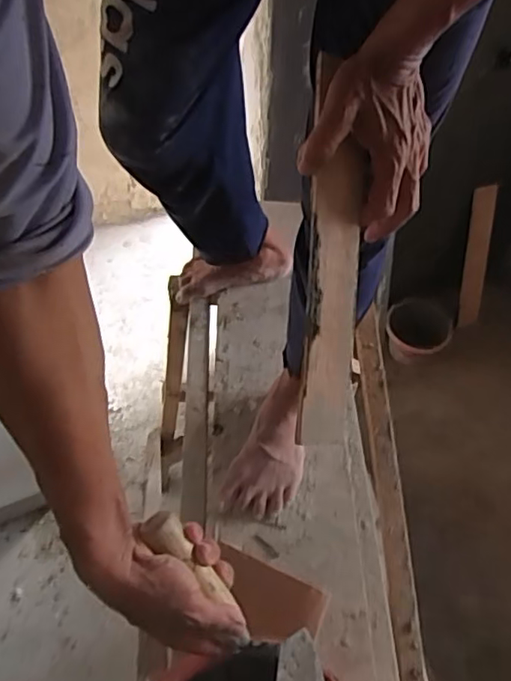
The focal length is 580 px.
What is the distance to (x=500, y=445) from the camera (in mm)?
2051

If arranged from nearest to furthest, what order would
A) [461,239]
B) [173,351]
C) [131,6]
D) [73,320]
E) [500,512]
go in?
1. [73,320]
2. [131,6]
3. [173,351]
4. [500,512]
5. [461,239]

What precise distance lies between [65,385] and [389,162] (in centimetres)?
29.2

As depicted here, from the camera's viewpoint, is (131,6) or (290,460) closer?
(131,6)

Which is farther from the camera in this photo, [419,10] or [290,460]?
[290,460]

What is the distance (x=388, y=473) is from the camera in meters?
1.077

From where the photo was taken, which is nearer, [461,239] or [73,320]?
[73,320]

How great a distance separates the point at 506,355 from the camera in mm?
2213

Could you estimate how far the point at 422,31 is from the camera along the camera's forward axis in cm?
41.3

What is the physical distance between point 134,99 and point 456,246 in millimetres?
1703

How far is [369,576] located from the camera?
0.780 meters

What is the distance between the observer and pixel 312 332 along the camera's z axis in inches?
18.19

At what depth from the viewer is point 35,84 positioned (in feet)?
0.932

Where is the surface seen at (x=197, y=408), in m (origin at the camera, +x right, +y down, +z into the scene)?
(-0.092, 0.109, 0.948)

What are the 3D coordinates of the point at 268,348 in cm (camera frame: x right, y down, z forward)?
(2.4, 1.2, 101.8)

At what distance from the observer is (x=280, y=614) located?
0.688 metres

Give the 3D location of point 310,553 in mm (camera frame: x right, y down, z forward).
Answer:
(75, 286, 797)

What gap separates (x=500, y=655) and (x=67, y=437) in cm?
172.2

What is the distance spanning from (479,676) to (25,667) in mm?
1201

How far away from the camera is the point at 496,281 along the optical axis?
7.495 feet

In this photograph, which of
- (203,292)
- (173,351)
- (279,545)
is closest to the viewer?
(279,545)

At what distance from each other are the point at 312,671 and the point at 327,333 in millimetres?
305

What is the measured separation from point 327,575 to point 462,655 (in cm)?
115.0
